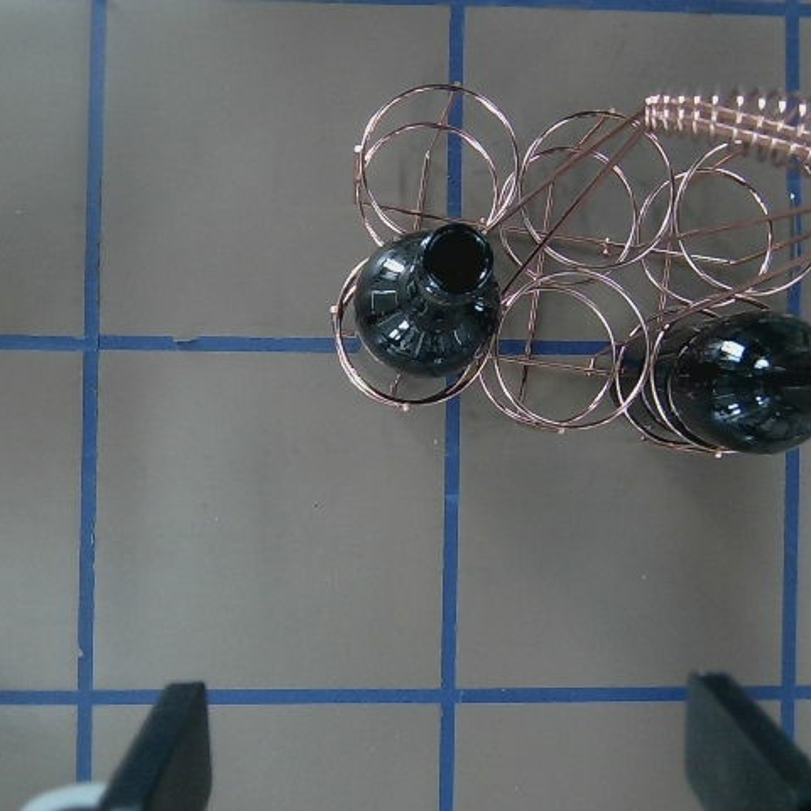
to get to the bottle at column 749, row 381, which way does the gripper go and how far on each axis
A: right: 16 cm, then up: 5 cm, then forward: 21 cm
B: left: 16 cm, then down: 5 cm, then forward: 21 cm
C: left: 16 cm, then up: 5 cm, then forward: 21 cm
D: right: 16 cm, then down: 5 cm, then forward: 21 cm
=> A
